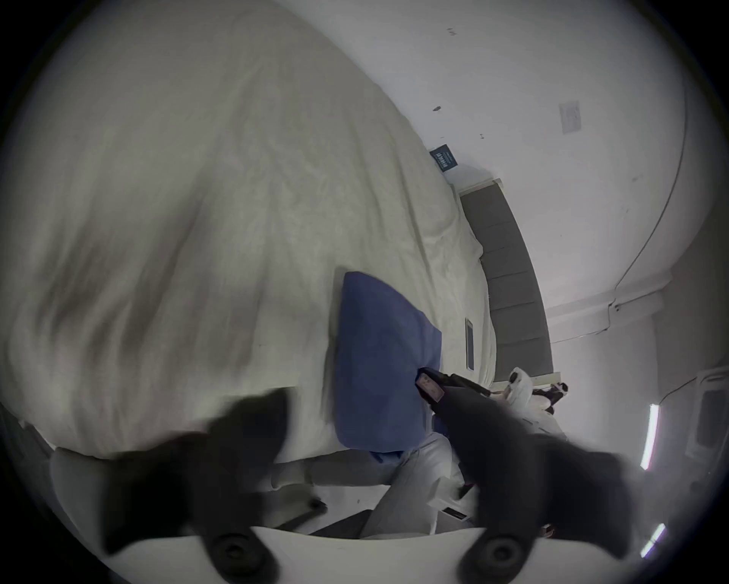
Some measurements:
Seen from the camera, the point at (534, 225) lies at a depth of 146.1 cm.
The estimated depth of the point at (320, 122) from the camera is 25.7 cm.
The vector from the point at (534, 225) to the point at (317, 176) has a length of 202.4 cm.
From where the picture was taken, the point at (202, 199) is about 12.5 cm away.
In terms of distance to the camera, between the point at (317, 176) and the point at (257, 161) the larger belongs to the point at (317, 176).
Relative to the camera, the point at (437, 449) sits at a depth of 40.4 cm.
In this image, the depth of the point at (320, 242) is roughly 22.0 cm.
